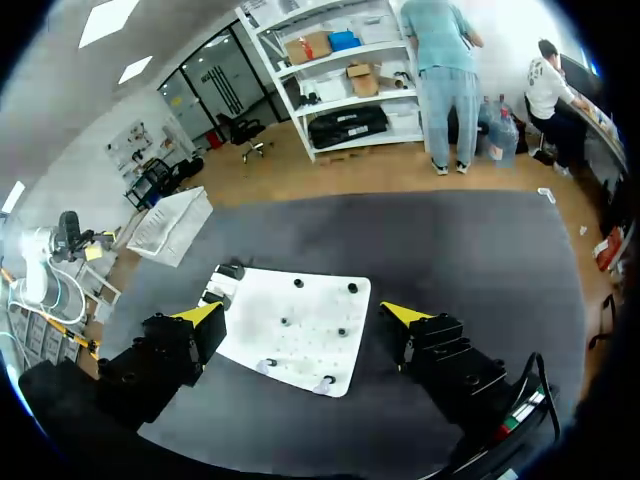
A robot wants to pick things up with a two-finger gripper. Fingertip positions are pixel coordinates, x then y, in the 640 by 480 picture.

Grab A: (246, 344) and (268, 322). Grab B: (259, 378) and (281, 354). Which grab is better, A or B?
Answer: B

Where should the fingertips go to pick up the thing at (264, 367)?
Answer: [[254, 364], [289, 368]]

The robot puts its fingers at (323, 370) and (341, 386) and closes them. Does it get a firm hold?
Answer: Yes

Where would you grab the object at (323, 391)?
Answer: [[317, 373], [338, 393]]

